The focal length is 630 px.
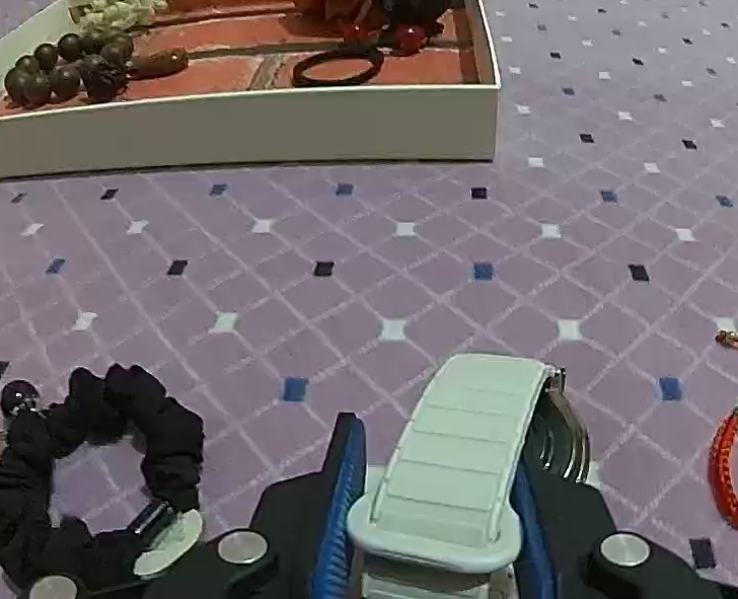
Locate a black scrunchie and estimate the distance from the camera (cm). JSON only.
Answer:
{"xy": [90, 474], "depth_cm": 15.5}

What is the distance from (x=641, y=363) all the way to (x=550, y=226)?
0.230 ft

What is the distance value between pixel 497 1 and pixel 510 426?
0.41 meters

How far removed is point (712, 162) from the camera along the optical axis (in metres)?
0.25

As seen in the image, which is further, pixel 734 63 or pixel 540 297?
pixel 734 63

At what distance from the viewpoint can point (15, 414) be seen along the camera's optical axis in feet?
0.52

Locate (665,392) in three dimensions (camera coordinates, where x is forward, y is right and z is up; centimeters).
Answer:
(16.2, 8.3, -2.7)

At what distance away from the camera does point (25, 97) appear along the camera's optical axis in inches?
13.38

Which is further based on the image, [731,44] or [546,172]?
[731,44]

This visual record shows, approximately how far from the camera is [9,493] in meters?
0.13

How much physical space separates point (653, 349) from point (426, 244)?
0.09 meters

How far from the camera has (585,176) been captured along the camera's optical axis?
0.811ft

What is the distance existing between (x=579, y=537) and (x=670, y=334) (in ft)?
0.39

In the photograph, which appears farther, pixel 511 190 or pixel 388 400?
pixel 511 190

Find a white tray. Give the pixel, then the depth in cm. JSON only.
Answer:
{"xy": [202, 135], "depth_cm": 25.7}

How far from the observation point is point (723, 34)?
0.38m

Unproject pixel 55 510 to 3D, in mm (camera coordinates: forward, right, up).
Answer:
(147, -85, -57)

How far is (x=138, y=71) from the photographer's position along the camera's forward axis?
0.35 metres

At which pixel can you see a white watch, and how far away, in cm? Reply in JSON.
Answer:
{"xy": [465, 444], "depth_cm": 9.7}

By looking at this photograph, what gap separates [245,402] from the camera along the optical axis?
171mm
